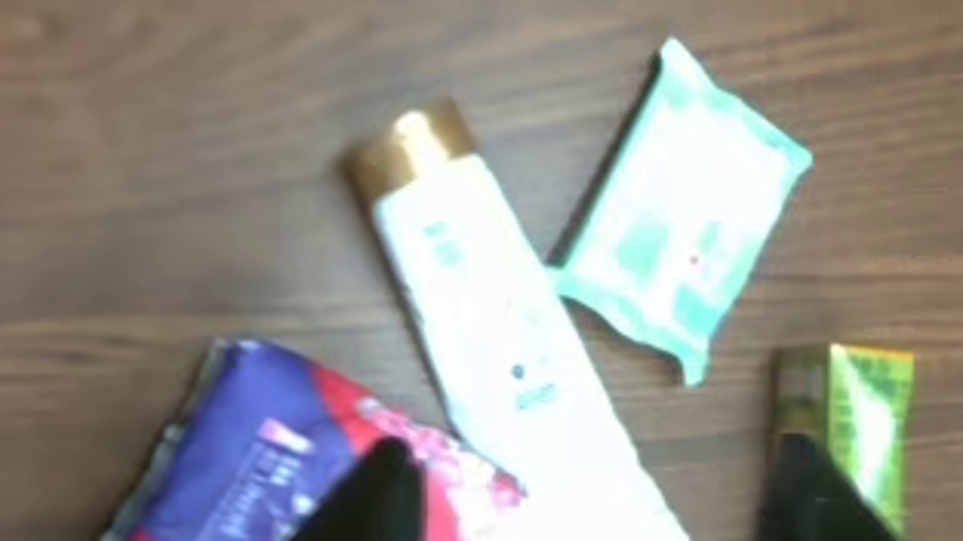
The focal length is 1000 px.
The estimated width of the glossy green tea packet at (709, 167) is 7.7 cm.
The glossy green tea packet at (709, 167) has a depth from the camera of 44.7 cm.
